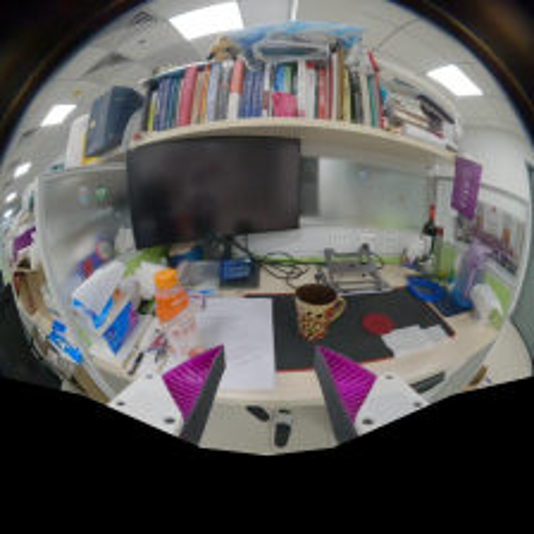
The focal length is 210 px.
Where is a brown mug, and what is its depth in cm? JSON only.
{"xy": [318, 308], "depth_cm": 42.1}
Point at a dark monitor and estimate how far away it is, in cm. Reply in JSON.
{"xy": [218, 189], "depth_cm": 62.7}
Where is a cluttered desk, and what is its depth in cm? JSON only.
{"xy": [289, 380], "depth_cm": 37.3}
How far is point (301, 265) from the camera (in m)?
0.82
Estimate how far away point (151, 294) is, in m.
0.57
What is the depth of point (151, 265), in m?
0.64
